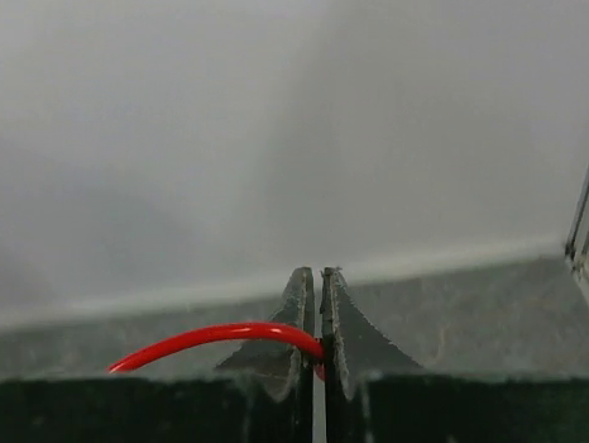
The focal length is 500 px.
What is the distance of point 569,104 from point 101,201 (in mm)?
619

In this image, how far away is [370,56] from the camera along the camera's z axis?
542mm

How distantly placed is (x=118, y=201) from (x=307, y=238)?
27.1 cm

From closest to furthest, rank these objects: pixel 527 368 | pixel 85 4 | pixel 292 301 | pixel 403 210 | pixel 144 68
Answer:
pixel 292 301
pixel 85 4
pixel 144 68
pixel 527 368
pixel 403 210

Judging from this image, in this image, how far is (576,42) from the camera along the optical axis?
0.526m

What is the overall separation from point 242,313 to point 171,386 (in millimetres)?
746

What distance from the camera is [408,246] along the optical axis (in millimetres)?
753

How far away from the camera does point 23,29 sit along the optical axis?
0.527 metres

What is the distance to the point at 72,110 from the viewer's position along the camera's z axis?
59.2cm

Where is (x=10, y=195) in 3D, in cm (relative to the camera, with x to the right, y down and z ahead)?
(-38.0, -3.5, 68.2)

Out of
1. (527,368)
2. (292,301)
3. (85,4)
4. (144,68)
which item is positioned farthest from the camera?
(527,368)

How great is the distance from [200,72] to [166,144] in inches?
4.41

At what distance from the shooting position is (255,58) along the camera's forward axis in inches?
21.49

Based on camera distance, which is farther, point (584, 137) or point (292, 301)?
point (584, 137)

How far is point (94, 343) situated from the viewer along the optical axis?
2.559 feet

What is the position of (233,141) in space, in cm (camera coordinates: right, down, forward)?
(-7.5, -10.0, 62.0)

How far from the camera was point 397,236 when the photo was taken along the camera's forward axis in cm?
73.7

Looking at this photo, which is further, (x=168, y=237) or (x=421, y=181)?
(x=168, y=237)

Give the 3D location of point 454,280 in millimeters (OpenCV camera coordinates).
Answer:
(241, 89, 731)

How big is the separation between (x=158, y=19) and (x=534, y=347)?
60.1 cm

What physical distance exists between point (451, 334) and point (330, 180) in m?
0.270

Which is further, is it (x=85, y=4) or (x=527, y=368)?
(x=527, y=368)

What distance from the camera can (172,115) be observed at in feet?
1.958
